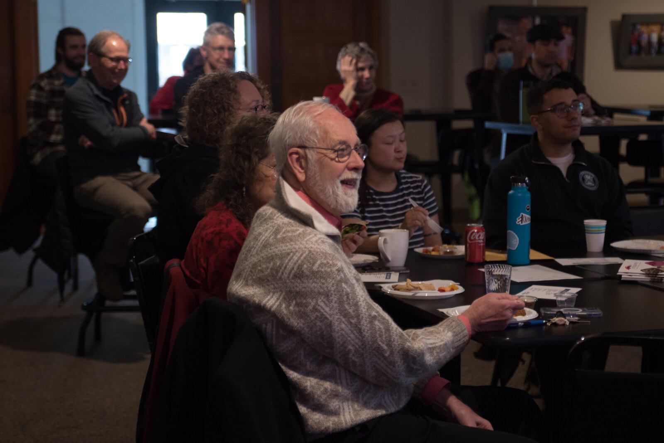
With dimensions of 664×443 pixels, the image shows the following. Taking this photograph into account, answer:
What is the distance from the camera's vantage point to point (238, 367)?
3.59 feet

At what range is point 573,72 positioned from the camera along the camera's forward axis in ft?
25.2

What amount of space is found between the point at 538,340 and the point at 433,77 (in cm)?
638

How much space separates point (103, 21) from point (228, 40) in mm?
5323

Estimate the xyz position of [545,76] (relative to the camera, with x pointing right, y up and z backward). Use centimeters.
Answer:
(156, 106, -530)

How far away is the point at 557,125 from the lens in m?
2.81

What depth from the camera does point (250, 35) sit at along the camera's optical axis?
7602 millimetres

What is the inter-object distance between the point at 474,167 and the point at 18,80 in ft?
14.2

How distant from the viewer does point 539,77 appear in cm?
527

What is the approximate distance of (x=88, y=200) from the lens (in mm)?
3811

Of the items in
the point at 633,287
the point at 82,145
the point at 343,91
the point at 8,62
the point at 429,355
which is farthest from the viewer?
the point at 8,62

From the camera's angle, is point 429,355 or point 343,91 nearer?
point 429,355

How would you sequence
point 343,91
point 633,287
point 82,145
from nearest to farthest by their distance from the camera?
point 633,287 → point 82,145 → point 343,91

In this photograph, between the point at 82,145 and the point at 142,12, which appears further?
the point at 142,12

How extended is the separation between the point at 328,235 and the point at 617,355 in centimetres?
244

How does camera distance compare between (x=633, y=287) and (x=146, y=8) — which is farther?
(x=146, y=8)

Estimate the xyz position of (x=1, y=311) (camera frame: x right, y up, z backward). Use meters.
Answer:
(-1.95, -0.53, -4.28)

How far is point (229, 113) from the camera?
236 cm

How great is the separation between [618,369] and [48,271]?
4.04m

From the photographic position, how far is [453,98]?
745 cm

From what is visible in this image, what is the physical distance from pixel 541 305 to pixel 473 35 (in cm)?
615

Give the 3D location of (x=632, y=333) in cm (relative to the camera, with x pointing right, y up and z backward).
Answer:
(59, -22, -142)

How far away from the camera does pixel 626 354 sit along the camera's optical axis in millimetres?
3342
